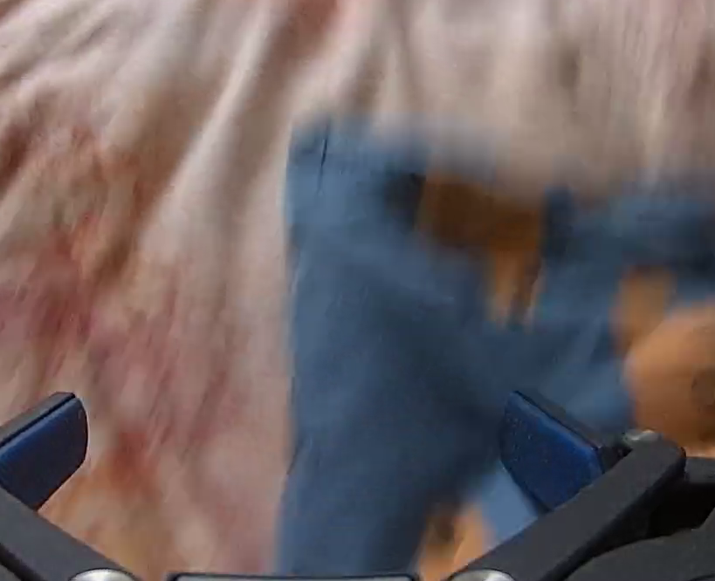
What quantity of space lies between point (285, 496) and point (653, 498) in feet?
0.30

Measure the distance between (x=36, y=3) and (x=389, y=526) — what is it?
0.36 meters

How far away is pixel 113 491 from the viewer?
161 millimetres

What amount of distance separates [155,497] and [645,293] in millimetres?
155

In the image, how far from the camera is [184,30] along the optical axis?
30.1 cm

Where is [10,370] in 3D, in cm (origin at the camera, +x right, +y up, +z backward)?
(-10.9, -2.7, -18.4)

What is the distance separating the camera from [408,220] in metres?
0.18

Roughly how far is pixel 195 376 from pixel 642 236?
149mm

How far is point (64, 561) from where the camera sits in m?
0.06

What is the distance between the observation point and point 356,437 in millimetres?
149

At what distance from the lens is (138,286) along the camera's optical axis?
205 mm

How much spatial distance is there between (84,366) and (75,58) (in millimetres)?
179

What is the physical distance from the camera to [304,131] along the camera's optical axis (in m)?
0.22

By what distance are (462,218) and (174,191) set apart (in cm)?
11.2

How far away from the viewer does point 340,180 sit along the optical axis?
0.643ft

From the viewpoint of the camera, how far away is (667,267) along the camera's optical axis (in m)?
0.20

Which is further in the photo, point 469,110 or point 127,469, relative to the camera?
point 469,110

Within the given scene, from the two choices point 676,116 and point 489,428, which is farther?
point 676,116

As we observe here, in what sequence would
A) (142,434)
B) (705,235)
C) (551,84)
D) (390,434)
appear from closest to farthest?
1. (390,434)
2. (142,434)
3. (705,235)
4. (551,84)

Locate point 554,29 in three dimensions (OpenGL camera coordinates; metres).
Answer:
(0.110, 0.139, -0.321)

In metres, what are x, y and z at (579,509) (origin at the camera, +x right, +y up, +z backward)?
(0.030, -0.029, -0.080)

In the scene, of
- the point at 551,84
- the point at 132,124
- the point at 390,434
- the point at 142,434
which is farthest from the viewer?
the point at 551,84

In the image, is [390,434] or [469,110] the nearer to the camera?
[390,434]
